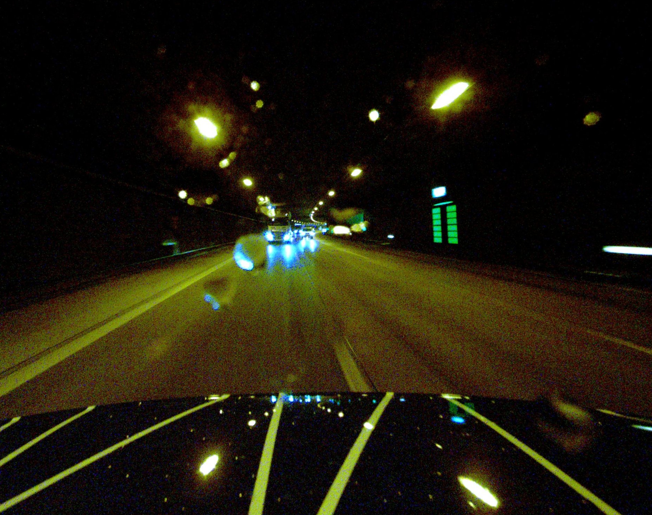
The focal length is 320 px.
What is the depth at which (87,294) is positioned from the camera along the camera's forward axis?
8161mm

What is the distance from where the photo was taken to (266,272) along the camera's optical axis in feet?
40.3

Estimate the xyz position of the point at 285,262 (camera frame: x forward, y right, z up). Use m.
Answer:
(15.78, -2.08, -0.26)

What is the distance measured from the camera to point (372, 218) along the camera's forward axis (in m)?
35.8

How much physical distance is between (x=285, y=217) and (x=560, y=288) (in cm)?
2996

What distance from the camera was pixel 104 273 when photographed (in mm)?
10911

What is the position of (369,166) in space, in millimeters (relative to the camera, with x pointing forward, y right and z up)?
(18471, 2450, 5214)

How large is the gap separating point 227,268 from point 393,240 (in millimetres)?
18469

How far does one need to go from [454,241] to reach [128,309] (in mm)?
16770

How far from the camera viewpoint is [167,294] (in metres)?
8.24

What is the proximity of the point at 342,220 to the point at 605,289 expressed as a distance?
5162 centimetres

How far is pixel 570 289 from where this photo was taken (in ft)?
28.6

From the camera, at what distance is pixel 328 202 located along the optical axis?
149 ft

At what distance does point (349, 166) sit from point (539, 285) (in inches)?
444

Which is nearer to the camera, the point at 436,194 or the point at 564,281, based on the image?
the point at 564,281

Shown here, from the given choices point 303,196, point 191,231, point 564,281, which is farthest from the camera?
point 303,196

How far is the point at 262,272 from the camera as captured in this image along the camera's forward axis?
12246mm

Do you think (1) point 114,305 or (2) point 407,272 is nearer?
(1) point 114,305

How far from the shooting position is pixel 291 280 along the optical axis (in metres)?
10.3

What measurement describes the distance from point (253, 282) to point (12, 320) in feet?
19.1

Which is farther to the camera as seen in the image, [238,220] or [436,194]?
[238,220]

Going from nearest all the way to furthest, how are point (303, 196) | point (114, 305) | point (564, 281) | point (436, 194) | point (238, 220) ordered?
1. point (114, 305)
2. point (564, 281)
3. point (436, 194)
4. point (303, 196)
5. point (238, 220)

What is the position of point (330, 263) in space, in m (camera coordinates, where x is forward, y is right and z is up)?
(15.06, 0.15, -0.27)
